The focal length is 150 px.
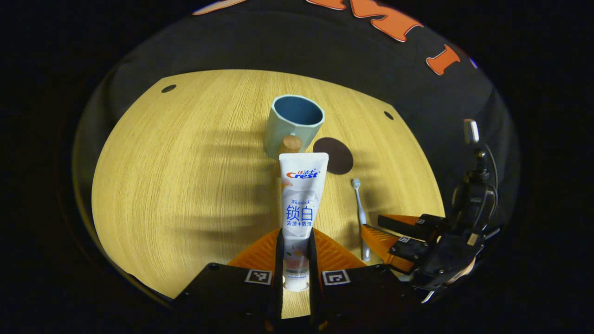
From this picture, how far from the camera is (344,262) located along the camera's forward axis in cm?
8.7

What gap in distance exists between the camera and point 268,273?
6.8cm

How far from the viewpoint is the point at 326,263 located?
0.289 feet

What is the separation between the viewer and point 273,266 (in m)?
0.084

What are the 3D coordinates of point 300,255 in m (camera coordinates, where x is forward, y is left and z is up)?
(0.121, -0.003, -0.093)

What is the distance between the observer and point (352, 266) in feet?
0.262

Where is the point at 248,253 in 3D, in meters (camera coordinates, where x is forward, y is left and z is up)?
(0.098, 0.039, -0.075)

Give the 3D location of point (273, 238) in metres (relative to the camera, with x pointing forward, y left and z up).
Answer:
(0.129, 0.023, -0.074)

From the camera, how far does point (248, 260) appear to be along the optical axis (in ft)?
0.289

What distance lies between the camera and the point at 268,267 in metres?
0.081

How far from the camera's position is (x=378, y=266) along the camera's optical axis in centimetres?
6.6

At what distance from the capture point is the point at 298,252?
12.2 cm
